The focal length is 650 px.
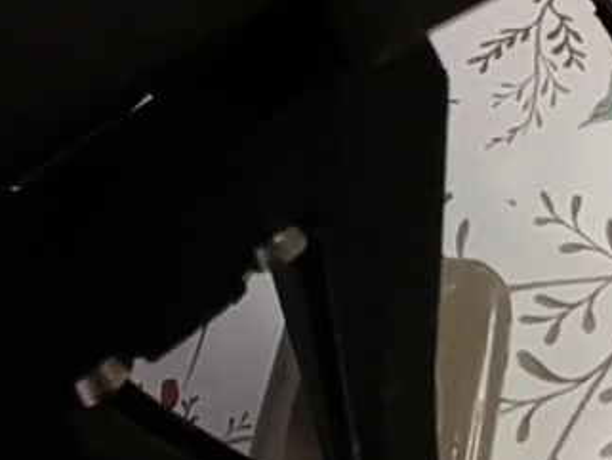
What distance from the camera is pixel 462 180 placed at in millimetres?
169

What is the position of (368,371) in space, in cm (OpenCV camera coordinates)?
(0.8, 1.7, 7.7)

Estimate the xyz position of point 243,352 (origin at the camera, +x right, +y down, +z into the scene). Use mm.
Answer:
(-16, 30, 160)

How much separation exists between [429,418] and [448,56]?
145mm

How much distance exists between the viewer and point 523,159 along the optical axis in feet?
0.549

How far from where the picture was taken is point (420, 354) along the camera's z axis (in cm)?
7.8

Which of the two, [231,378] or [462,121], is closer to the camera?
[231,378]

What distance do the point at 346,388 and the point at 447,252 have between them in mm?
85

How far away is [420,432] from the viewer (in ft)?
0.270

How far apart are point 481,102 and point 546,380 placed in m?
0.087

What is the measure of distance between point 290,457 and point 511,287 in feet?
0.215

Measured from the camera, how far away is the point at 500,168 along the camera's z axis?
168 millimetres

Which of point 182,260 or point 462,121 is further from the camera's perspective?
point 462,121

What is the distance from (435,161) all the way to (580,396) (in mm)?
86

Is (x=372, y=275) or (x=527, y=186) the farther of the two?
(x=527, y=186)

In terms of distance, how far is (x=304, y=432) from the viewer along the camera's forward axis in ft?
0.409

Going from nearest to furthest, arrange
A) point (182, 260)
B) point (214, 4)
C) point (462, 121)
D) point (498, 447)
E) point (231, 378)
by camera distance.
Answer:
point (214, 4) < point (182, 260) < point (498, 447) < point (231, 378) < point (462, 121)

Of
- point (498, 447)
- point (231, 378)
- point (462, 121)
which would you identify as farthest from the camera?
point (462, 121)

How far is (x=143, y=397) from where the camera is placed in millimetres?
90

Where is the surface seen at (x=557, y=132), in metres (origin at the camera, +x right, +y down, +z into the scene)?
(0.069, -0.028, 0.169)

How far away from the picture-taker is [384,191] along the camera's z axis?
65 mm

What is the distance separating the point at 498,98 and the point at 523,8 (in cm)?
4.5

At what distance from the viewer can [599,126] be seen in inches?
6.54
